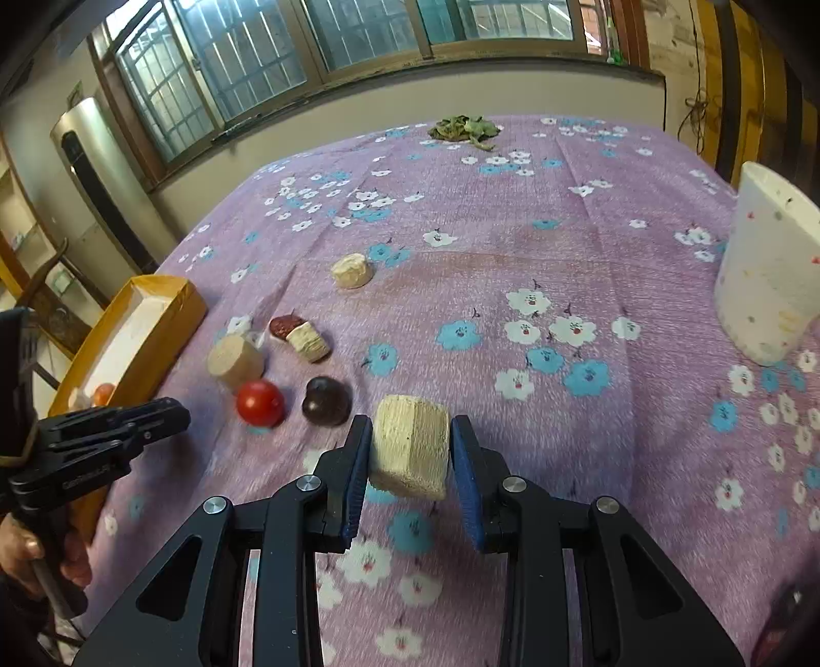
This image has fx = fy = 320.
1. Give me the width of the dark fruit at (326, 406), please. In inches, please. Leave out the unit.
1
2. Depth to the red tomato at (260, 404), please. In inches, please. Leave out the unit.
6
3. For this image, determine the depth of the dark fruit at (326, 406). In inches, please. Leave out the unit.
6
